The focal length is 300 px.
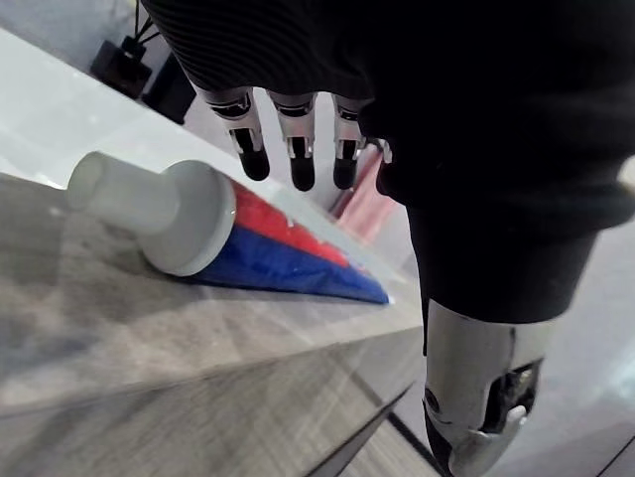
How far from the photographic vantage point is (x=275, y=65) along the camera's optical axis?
0.07m

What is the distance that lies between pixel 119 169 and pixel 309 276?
0.09 metres

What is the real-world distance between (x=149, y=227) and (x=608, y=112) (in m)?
0.10

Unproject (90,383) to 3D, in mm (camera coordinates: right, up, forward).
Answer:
(-50, -28, 62)

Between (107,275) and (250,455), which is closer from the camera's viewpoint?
(107,275)

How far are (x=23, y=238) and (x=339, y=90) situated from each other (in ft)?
0.31

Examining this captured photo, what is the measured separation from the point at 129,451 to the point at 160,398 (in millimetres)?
19

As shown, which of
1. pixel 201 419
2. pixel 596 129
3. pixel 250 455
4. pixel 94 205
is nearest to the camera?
pixel 596 129

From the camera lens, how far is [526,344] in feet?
0.24

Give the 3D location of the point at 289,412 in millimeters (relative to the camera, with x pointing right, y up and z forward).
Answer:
(-18, -78, 143)

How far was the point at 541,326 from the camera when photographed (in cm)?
7.1

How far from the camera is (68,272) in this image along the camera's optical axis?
8.0cm

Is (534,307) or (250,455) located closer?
(534,307)

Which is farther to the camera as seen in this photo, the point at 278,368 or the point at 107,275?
the point at 278,368

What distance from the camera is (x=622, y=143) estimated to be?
2.10 inches

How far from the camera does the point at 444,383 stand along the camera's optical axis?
0.09 metres

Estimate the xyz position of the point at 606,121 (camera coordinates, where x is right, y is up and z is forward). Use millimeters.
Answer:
(46, 21, 49)

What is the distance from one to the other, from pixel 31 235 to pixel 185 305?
1.76 inches

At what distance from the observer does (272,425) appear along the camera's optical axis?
0.14m

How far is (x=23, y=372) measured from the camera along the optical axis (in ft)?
0.18

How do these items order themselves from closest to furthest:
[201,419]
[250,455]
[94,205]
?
[94,205]
[201,419]
[250,455]

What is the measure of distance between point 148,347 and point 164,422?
0.02 metres

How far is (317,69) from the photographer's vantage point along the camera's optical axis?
0.07m
